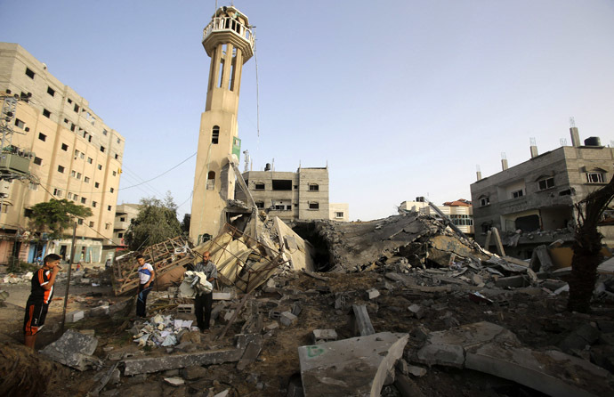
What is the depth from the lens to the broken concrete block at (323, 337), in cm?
450.4
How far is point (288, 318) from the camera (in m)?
5.68
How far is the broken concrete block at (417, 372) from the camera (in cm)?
332.6
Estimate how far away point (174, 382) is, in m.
3.49
